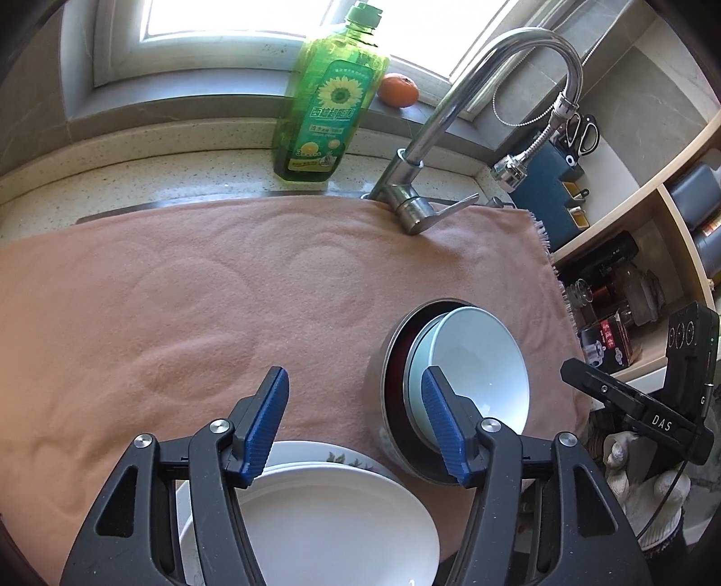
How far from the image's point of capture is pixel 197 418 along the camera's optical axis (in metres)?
0.165

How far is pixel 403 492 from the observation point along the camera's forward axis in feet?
0.485

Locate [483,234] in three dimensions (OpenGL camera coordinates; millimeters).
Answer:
(205, 105, -405)

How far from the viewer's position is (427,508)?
201 mm

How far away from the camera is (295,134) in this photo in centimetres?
27.0

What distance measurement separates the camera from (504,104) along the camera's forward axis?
44.5 centimetres

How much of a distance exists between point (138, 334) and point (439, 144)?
553mm

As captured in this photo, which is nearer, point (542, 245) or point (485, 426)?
point (485, 426)

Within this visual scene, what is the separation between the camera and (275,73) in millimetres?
315

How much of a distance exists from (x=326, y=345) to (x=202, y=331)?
10.3 cm

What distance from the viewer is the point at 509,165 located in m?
0.333

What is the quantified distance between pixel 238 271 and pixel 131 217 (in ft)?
0.447

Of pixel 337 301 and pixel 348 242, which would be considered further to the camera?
pixel 348 242

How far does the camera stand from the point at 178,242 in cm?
21.3

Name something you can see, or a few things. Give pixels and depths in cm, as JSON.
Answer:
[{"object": "tap", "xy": [433, 130], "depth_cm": 24.7}, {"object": "green soap bottle", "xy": [329, 99], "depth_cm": 23.3}, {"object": "pink towel", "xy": [189, 307], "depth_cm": 19.6}]

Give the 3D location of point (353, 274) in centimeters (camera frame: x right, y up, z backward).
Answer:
(-0.3, 2.5, -27.1)

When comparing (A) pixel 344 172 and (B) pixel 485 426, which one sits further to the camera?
(A) pixel 344 172

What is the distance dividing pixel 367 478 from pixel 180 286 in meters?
0.204
